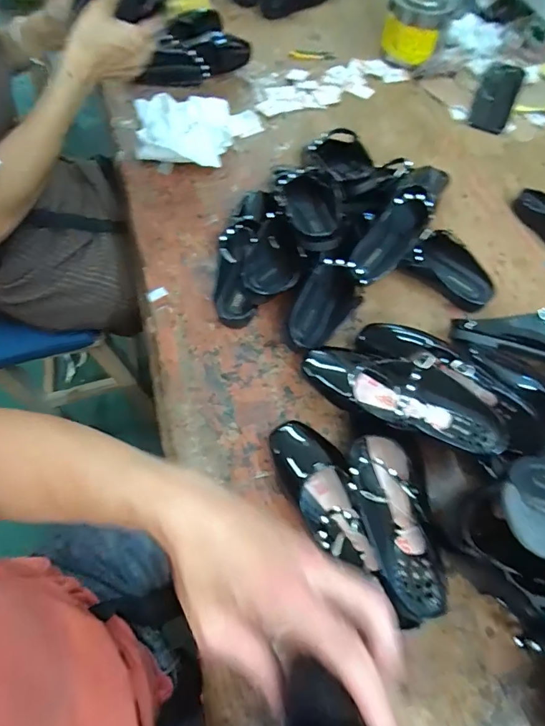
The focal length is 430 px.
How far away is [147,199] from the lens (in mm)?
690

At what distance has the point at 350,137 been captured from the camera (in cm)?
63.5

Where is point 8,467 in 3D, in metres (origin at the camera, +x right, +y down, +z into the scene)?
(-0.184, 0.072, 0.320)

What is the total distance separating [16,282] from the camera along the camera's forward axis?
667mm

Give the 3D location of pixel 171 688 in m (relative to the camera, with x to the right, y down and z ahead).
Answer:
(-0.106, 0.346, 0.495)

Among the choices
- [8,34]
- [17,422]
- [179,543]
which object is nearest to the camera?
[179,543]

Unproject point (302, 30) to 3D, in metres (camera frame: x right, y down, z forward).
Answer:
(0.070, -0.776, 0.946)

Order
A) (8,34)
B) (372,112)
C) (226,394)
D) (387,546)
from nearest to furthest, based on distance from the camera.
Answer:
(387,546), (226,394), (8,34), (372,112)

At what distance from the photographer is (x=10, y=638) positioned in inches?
13.12

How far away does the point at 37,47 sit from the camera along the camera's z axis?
24.80 inches

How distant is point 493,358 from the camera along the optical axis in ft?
1.734

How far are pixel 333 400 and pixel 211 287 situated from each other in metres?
0.251

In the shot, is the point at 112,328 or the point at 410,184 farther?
the point at 112,328

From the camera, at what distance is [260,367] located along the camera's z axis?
1.857 feet

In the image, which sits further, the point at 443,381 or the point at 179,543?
the point at 443,381

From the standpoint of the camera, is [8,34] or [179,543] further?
[8,34]

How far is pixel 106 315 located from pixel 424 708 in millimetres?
675

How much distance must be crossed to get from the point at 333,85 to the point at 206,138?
1.060 ft

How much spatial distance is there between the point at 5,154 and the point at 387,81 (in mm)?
738

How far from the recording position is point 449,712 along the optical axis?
1.340 ft

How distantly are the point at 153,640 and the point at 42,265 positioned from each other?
53.3 centimetres

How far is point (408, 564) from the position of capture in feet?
1.398

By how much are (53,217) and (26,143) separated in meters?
0.206
